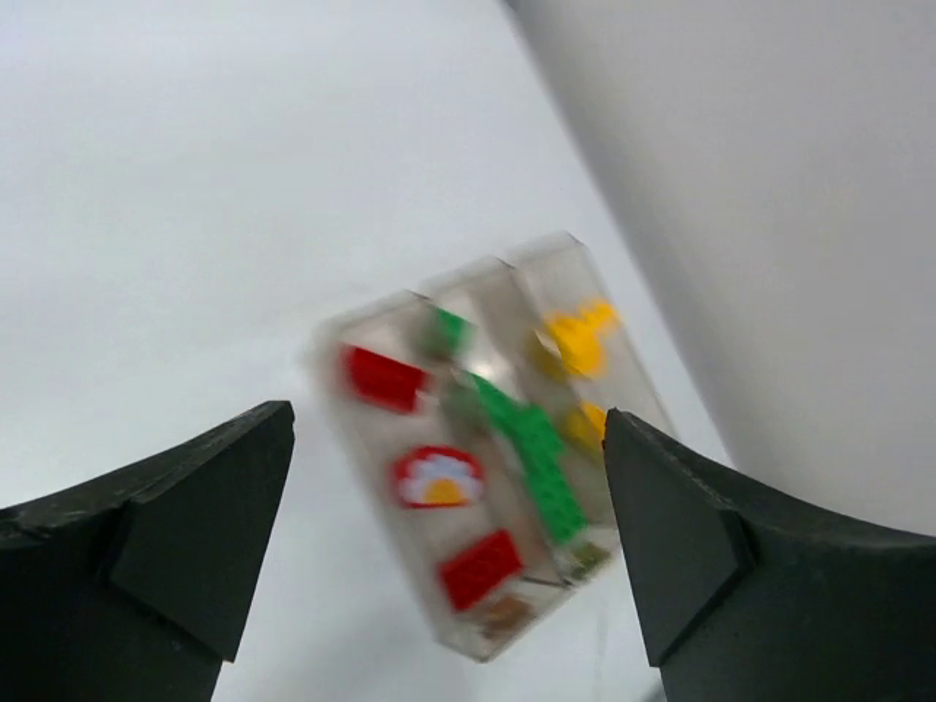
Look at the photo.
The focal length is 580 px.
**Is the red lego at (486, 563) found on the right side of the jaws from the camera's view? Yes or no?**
Yes.

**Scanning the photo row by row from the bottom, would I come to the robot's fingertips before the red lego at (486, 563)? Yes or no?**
No.

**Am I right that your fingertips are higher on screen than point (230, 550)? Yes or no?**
Yes.

